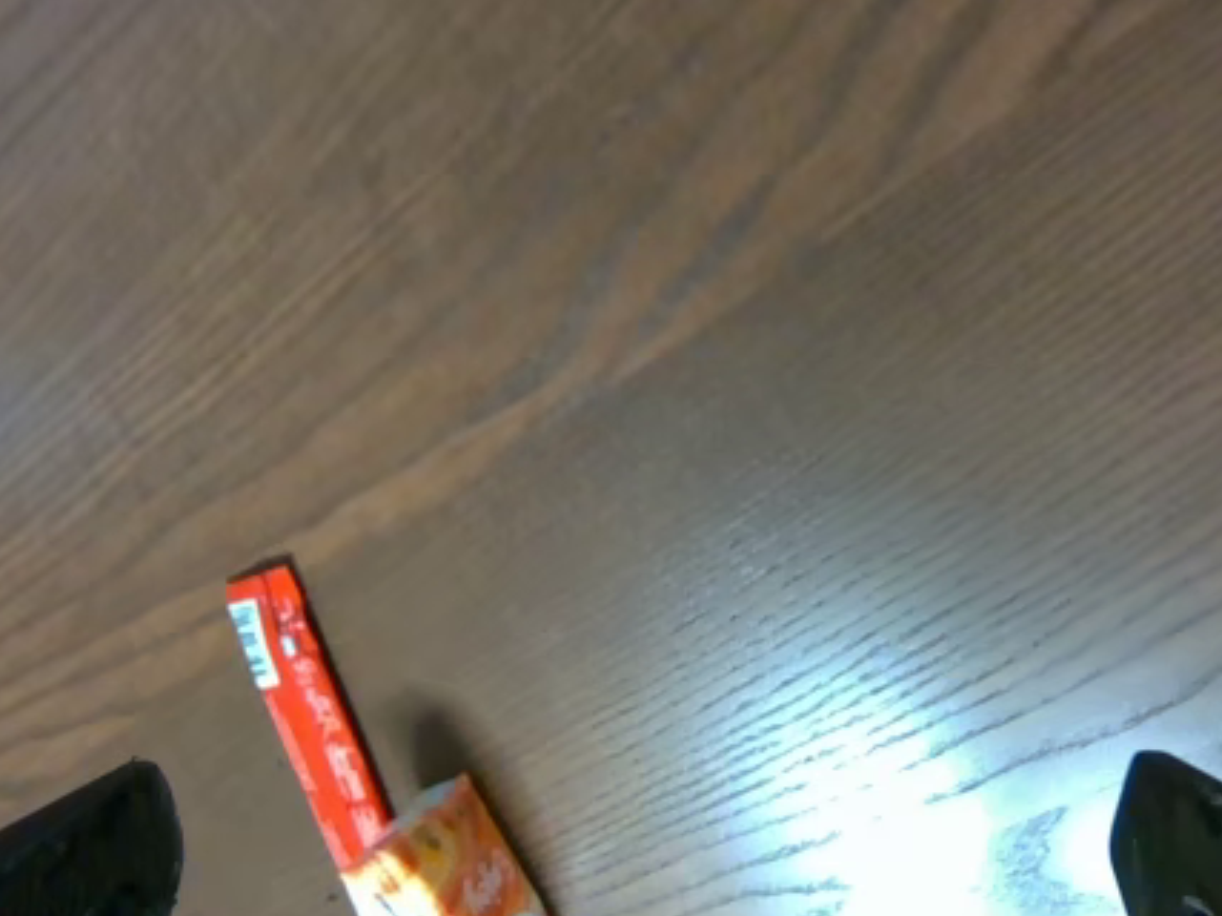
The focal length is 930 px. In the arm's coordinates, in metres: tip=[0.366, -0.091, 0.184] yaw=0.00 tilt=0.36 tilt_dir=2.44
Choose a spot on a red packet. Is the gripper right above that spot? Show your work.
Red packet: at (290, 665)
Spot straight below the gripper: (814, 497)
Offset right in the picture ≈ -0.184 m
Offset up in the picture ≈ -0.072 m
Picture right, in the arm's axes = (cos(yaw), sin(yaw)) = (cos(0.00), sin(0.00)) = (1.000, 0.000)
Picture up, in the arm's axes = (-sin(yaw), cos(yaw)) = (0.000, 1.000)
Move = offset right × picture right + offset up × picture up = -0.184 × (1.000, 0.000) + (-0.072) × (0.000, 1.000) = (-0.184, -0.072) m
New position = tip + move = (0.366, -0.091) + (-0.184, -0.072) = (0.182, -0.163) m
Length of the move = √((-0.184)² + (-0.072)²) = 0.198 m
Lined up (within 0.02 m)? 0.198 ≥ 0.02, so no
